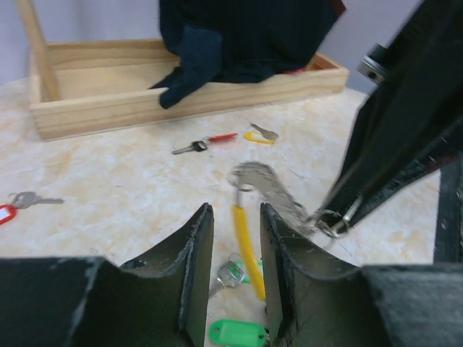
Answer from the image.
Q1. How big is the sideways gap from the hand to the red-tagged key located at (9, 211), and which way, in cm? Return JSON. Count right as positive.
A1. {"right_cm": -24.6}

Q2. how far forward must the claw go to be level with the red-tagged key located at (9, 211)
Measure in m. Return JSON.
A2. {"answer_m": 0.079}

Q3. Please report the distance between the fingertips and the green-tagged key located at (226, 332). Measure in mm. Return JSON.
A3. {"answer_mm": 141}

